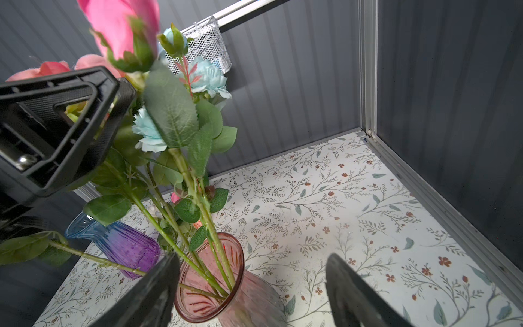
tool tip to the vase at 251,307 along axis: 8.4 cm
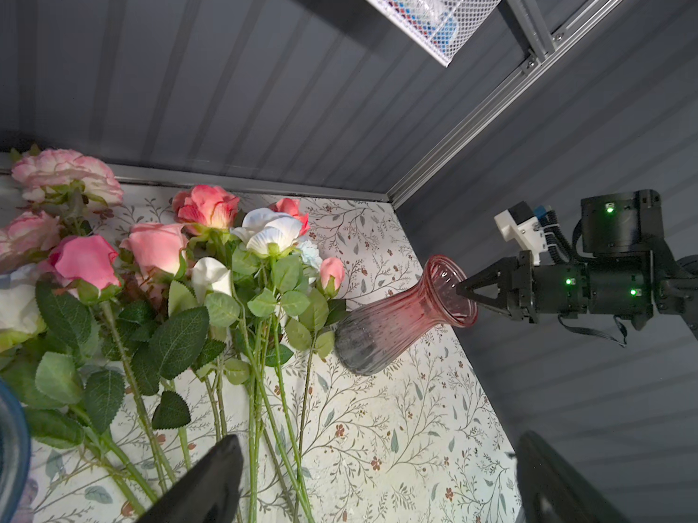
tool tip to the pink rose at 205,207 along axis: 31.0 cm
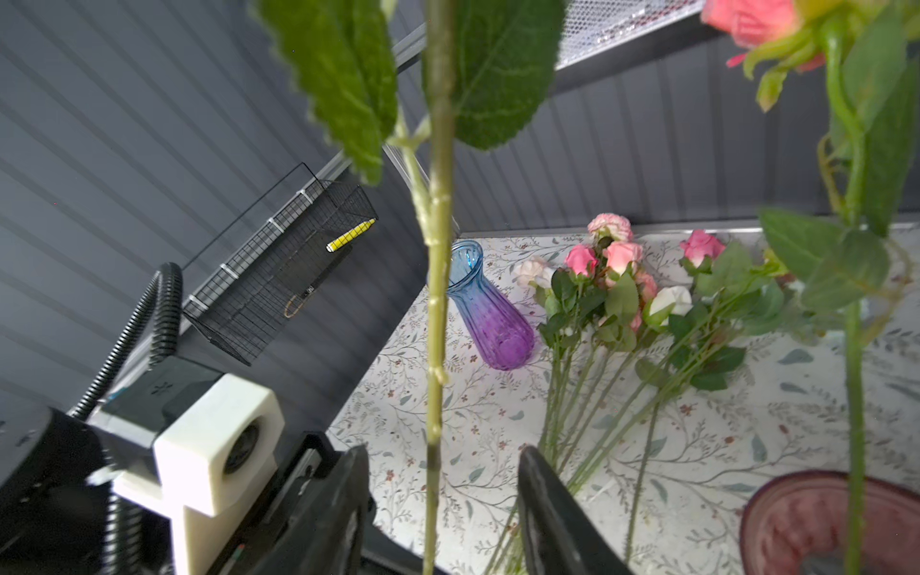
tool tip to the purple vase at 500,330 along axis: 37.7 cm
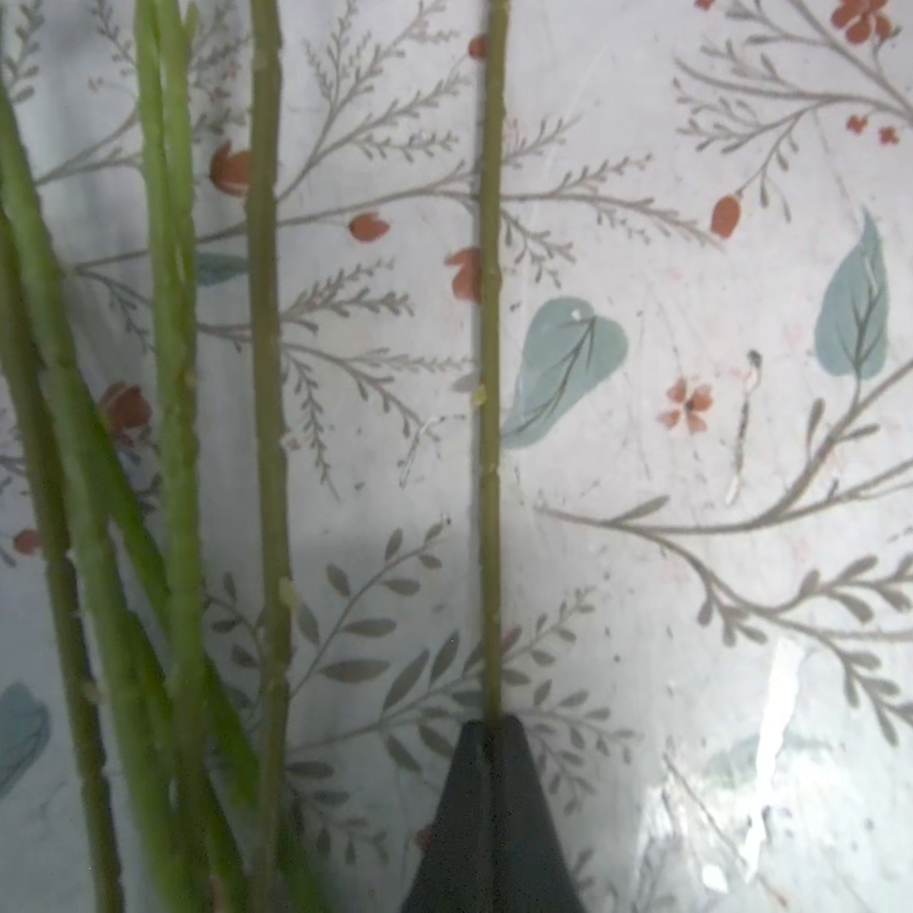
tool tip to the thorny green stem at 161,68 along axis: 7.4 cm
